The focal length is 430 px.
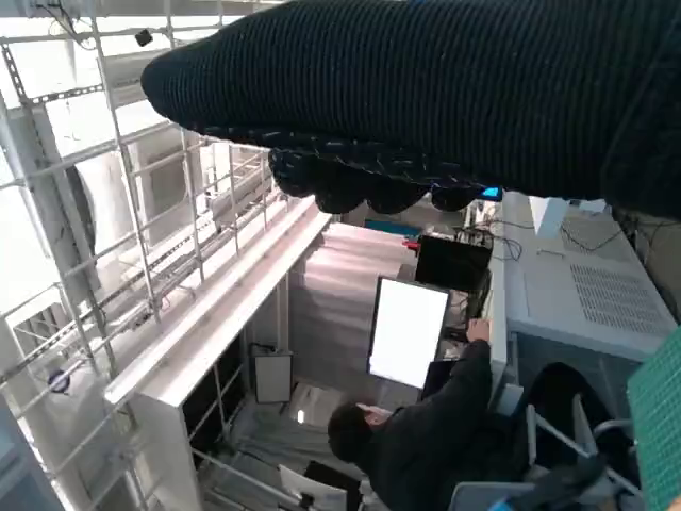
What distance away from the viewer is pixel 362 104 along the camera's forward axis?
0.213 ft

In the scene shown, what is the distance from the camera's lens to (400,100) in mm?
63

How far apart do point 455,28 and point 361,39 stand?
0.044 ft

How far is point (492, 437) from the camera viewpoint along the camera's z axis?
1.218m

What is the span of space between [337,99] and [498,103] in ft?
0.077

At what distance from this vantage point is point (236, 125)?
0.075m

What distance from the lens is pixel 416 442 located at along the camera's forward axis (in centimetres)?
117.8

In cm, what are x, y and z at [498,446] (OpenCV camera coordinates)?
(44.8, 54.2, 120.0)

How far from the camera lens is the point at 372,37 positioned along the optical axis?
0.062 m

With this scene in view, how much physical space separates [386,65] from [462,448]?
1.289 metres

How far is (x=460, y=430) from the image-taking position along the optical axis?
1.163 meters

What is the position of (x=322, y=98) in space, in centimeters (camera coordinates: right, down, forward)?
(-0.3, -2.4, 6.7)

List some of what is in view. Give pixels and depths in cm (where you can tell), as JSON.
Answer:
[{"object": "person", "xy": [426, 427], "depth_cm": 117.3}, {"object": "lit monitor", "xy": [407, 333]}]

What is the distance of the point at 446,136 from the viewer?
6.2 cm

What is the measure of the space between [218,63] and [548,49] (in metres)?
0.051
